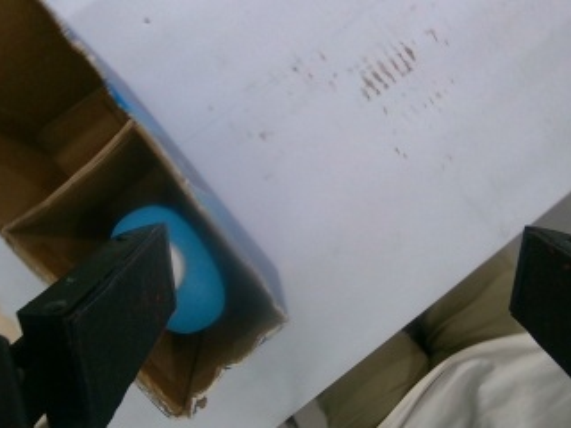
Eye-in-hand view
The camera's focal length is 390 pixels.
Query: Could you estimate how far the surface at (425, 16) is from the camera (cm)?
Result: 40.5
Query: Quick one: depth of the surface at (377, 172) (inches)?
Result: 16.1
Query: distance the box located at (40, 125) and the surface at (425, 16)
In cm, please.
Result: 40.1
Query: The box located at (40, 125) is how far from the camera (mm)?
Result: 371
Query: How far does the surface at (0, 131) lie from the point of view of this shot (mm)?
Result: 331
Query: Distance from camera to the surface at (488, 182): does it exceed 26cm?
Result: yes
